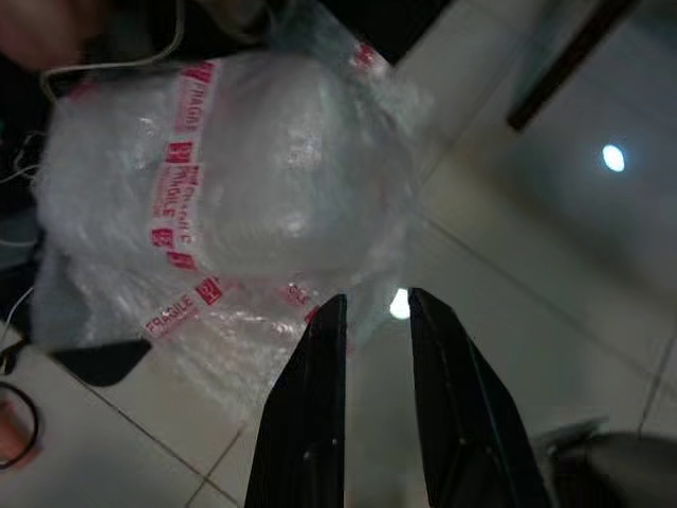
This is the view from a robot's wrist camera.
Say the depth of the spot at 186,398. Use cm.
64.6 cm
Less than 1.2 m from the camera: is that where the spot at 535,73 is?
yes
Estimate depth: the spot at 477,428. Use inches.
2.7 in
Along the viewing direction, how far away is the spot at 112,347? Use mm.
648 mm
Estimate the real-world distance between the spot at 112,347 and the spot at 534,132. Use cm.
90.6 cm
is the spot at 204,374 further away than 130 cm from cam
no
